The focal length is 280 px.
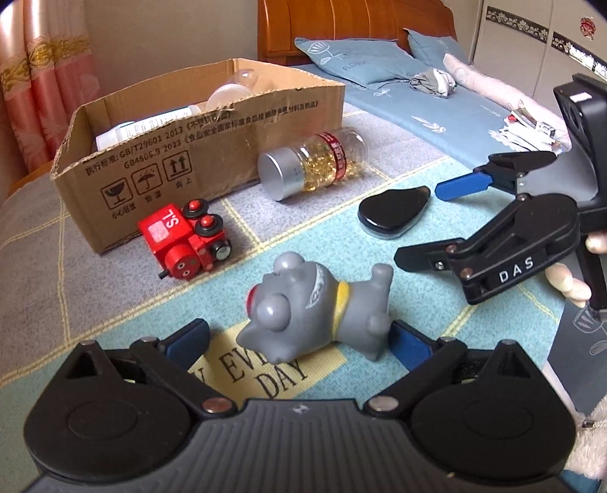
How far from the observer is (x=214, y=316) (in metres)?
0.159

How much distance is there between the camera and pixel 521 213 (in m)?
0.125

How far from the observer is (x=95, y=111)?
0.273 metres

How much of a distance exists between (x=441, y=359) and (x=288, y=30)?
1.316 m

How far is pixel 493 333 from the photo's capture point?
15.5cm

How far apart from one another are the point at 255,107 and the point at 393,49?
145.1 cm

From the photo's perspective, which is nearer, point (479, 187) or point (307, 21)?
point (479, 187)

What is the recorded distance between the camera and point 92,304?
0.156 m

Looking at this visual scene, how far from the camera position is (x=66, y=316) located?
0.480 feet

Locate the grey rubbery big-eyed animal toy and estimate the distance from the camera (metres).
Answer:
[314, 303], 0.122 metres

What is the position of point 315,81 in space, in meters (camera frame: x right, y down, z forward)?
(0.015, -0.178, 0.251)

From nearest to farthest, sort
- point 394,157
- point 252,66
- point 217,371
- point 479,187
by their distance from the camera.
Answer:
1. point 217,371
2. point 479,187
3. point 394,157
4. point 252,66

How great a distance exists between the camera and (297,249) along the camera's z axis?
19.8cm

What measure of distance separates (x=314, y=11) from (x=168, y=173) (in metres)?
1.299

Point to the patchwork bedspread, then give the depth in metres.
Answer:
(95, 303), 0.157 metres

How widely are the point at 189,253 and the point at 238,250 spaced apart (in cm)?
4.1

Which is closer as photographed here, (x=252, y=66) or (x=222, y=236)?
(x=222, y=236)

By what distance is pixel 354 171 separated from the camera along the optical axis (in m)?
0.241

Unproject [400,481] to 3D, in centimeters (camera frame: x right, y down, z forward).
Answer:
(1.8, 4.1, 3.6)
